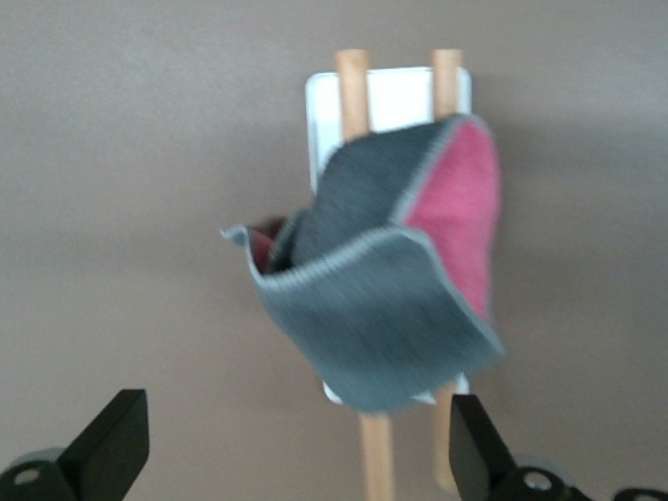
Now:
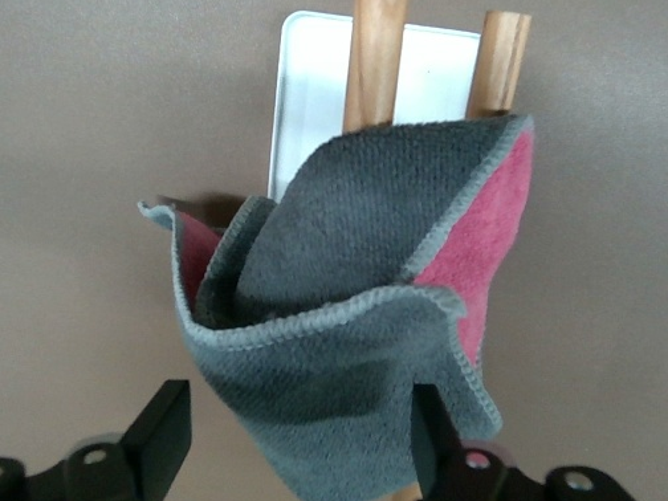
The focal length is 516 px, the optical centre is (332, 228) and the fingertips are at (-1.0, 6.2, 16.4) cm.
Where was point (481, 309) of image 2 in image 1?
[478, 266]
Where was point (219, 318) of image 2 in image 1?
[278, 273]
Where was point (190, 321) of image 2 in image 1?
[260, 278]
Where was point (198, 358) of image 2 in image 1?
[267, 300]
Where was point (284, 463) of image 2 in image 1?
[334, 373]
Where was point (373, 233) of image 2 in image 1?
[367, 203]
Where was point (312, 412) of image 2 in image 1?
[344, 329]
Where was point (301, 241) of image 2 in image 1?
[325, 218]
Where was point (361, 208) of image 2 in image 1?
[357, 189]
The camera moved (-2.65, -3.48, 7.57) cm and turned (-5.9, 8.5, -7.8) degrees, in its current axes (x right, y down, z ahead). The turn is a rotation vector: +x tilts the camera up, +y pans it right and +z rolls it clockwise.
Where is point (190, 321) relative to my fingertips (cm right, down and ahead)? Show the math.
Same point in image 1: (260, 278)
Lens distortion: small
Corrected for the turn = (260, 278) rotated by (5.9, -8.5, 7.8) degrees = (178, 210)
Shift in y = 210 - 321 = -111 px
Pixels from centre = 210 - 228 = -18 px
Depth = (focal length · move down - pixels from centre · move ahead) / shift = (516 · (-3.48) - (-18) · 7.57) / (-111) = (-1795.68 - (-136.26)) / (-111) = -1659.42 / (-111) = 14.9 cm
Right of the camera = (x - centre x) · depth / focal length = (190 - 332) · 14.9 / 516 = -4.1 cm
Down from the camera = (y - centre y) · depth / focal length = (321 - 228) · 14.9 / 516 = 2.7 cm
Offset = (right, down, depth) - fingertips = (-4.1, 2.7, 14.9) - (-1.0, 6.2, 16.4) = (-3.1, -3.5, -1.5) cm
Between the fingers? no
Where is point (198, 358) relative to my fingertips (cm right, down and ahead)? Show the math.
Same point in image 1: (267, 300)
Lens distortion: small
Corrected for the turn = (267, 300) rotated by (5.9, -8.5, 7.8) degrees = (182, 233)
Shift in y = 233 - 358 = -125 px
Pixels from centre = 233 - 228 = 5 px
Depth = (focal length · move down - pixels from centre · move ahead) / shift = (516 · (-3.48) - 5 · 7.57) / (-125) = (-1795.68 - 37.85) / (-125) = -1833.53 / (-125) = 14.7 cm
Right of the camera = (x - centre x) · depth / focal length = (198 - 332) · 14.7 / 516 = -3.8 cm
Down from the camera = (y - centre y) · depth / focal length = (358 - 228) · 14.7 / 516 = 3.7 cm
Offset = (right, down, depth) - fingertips = (-3.8, 3.7, 14.7) - (-1.0, 6.2, 16.4) = (-2.8, -2.5, -1.7) cm
Between the fingers? no
